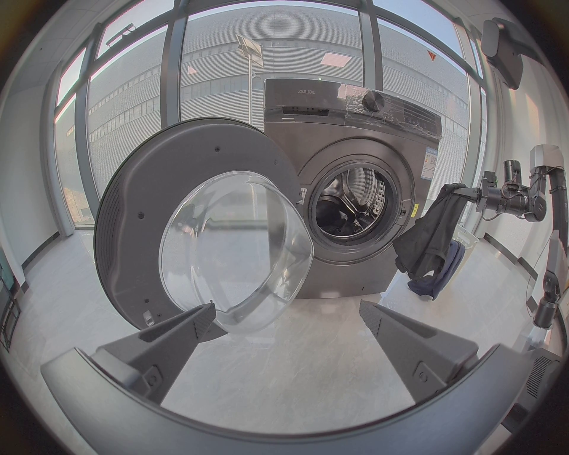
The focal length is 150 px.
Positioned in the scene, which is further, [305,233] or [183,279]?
[305,233]

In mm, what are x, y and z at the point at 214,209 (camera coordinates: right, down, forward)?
(-103, -26, 215)

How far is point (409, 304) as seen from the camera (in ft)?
2.039

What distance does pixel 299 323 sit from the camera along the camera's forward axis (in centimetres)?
59.6

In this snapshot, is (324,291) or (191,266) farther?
(324,291)

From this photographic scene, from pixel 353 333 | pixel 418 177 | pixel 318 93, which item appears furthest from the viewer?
pixel 353 333

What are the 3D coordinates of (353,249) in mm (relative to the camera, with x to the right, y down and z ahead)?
(260, 83, 553)

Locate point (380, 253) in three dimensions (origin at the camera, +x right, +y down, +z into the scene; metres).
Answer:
(0.388, 0.105, 0.560)

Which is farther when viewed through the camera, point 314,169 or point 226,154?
point 314,169

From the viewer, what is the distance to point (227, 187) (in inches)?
8.73

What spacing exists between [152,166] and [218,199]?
3.98 inches

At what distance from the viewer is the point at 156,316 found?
17.2cm

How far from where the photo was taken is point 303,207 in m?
0.481

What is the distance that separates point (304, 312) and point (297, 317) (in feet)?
0.137

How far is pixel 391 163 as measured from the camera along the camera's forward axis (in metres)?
0.402

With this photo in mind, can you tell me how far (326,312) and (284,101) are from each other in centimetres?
80.2

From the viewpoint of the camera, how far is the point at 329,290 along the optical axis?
0.661m

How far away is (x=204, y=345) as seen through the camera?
1.570ft

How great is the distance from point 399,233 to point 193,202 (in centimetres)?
66.7

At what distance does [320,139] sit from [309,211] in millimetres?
214

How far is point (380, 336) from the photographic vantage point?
0.067 meters

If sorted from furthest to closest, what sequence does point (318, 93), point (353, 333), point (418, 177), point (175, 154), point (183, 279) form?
point (353, 333) → point (418, 177) → point (318, 93) → point (183, 279) → point (175, 154)

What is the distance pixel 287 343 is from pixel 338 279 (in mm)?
338
